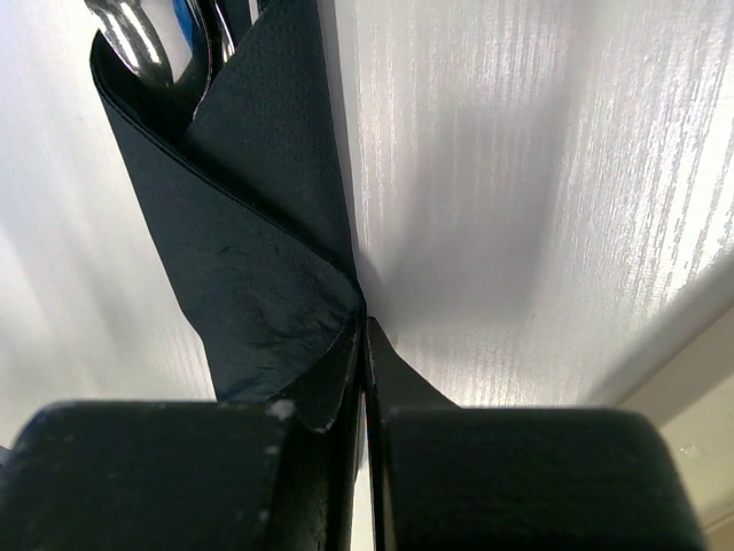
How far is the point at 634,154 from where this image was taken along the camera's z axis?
0.333 ft

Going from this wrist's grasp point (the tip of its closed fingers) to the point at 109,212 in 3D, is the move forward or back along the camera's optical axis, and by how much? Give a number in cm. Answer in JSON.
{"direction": "forward", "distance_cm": 2.8}

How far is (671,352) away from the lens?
0.119 meters

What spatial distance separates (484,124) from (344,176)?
1.66 inches

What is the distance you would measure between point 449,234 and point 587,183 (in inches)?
1.48

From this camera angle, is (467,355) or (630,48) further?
(467,355)

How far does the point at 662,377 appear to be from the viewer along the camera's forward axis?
0.118 m

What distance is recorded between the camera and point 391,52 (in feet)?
0.365

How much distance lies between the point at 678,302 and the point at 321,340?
4.19 inches

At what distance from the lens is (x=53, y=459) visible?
0.103 feet

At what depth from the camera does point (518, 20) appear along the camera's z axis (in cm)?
9.8

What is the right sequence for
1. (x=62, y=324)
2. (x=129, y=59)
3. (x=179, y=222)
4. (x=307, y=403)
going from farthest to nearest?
(x=62, y=324)
(x=179, y=222)
(x=129, y=59)
(x=307, y=403)

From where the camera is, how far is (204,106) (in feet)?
0.419

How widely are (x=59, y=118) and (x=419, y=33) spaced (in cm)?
13.9

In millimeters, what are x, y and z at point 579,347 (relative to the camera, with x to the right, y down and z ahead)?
(61, 21, 128)

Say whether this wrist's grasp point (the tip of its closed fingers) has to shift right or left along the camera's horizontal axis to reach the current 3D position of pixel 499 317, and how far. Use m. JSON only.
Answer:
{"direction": "right", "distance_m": 0.042}

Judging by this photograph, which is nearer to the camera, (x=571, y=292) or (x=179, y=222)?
(x=571, y=292)

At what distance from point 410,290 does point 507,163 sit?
0.049 meters

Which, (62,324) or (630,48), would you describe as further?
(62,324)

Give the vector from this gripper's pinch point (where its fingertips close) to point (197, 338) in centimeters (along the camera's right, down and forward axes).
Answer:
(-7.0, 0.9, 4.1)

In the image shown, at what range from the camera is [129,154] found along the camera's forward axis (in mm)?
143

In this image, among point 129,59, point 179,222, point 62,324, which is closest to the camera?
point 129,59

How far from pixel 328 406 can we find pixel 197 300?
10.5cm

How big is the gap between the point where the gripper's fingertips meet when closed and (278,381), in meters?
0.049

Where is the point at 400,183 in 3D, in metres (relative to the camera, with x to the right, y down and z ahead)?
(0.009, -0.026, 0.126)

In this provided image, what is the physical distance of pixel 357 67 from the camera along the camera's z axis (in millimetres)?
116

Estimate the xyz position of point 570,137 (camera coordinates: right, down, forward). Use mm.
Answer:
(47, -32, 105)
